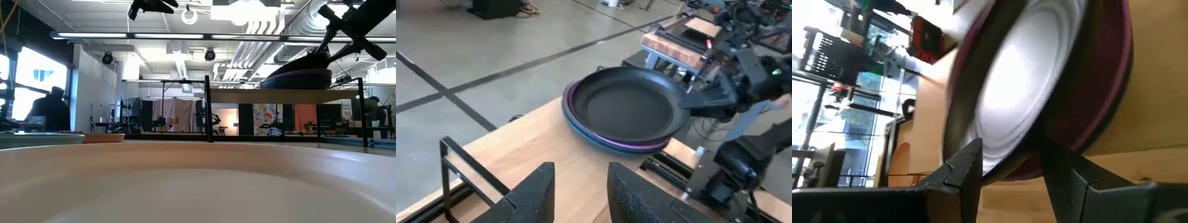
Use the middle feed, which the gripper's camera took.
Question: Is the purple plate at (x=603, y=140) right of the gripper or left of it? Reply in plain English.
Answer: To line up with the purple plate at (x=603, y=140), the gripper must shift right.

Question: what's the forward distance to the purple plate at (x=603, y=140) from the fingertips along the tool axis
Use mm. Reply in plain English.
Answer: Projected onto the approach axis, the distance from the fingertips to the purple plate at (x=603, y=140) comes to 303 mm.

